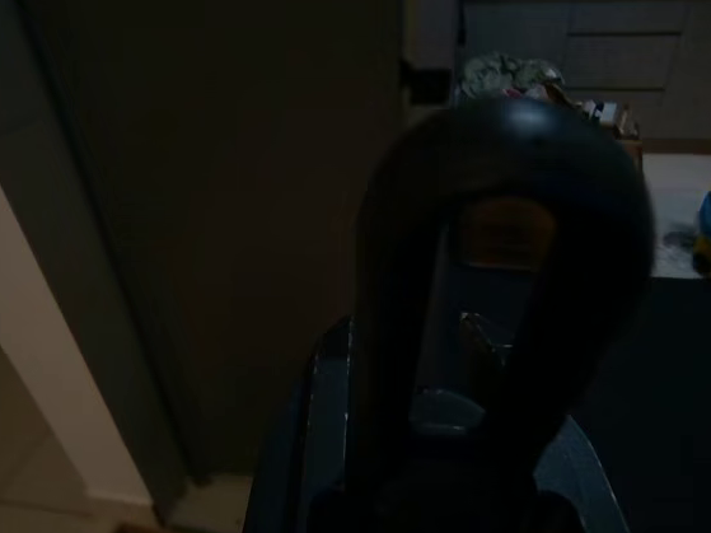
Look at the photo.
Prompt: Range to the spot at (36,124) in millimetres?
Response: Around 657 mm

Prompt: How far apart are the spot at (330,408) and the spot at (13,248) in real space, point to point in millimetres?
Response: Around 736 mm

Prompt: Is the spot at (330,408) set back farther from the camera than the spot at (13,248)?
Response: No

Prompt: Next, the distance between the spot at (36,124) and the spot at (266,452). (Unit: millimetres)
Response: Around 733 mm

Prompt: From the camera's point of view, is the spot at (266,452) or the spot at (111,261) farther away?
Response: The spot at (111,261)

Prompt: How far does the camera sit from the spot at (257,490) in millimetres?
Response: Around 67 mm

